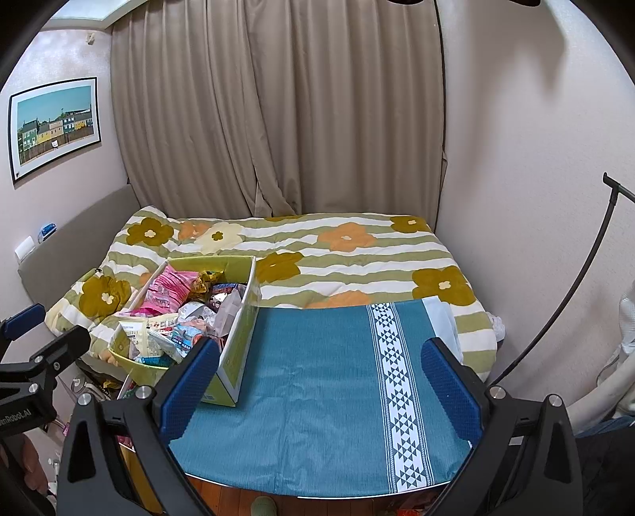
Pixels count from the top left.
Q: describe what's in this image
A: A bedroom with a flower-patterned bed against closed beige curtains, a green box full of packaged items and a teal cloth in front of it, and dark gripper arms with blue pads in the foreground.
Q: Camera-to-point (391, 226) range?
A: Roughly 4.1 feet from the viewpoint.
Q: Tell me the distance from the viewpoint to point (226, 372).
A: 1.1 feet or so.
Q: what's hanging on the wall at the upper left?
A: It's a framed picture of a row of buildings under a blue-green sky.
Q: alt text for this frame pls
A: Robot grippers in front of a teal cloth and a box of packets beside a floral bed.
